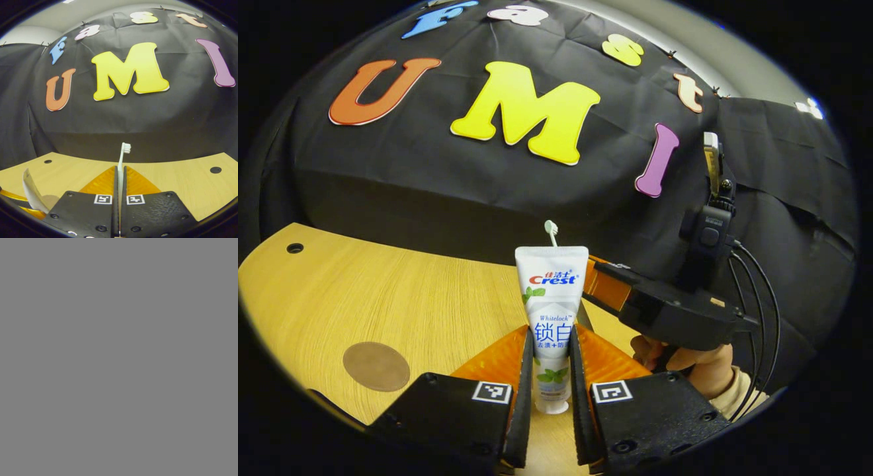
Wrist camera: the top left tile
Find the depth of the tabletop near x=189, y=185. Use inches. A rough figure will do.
approximately 8 in
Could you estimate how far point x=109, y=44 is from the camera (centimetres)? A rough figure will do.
approximately 47 cm
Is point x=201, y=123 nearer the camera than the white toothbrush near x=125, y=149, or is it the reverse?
the white toothbrush near x=125, y=149
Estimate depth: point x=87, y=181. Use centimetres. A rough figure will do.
approximately 33 cm
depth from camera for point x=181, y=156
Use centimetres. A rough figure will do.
approximately 37 cm
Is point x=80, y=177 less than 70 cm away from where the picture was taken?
yes
